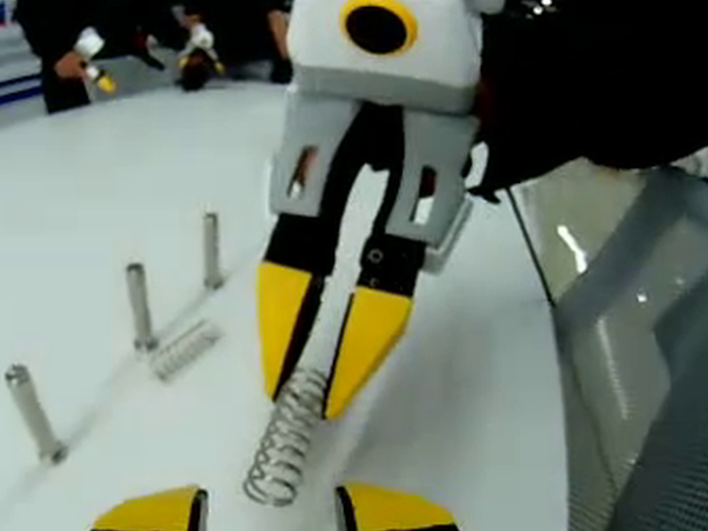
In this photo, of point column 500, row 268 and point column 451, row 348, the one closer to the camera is point column 451, row 348.
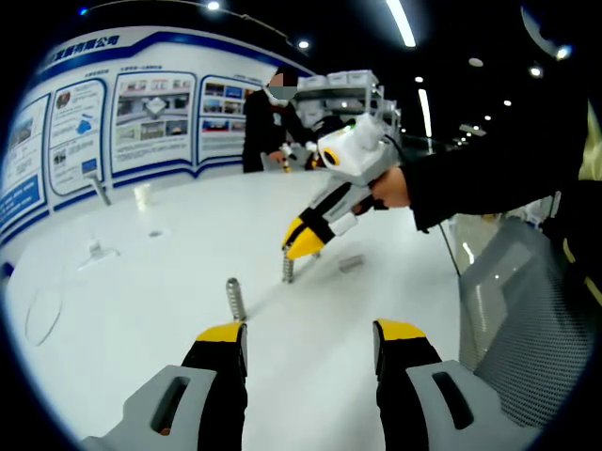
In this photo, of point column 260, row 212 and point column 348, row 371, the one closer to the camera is point column 348, row 371.
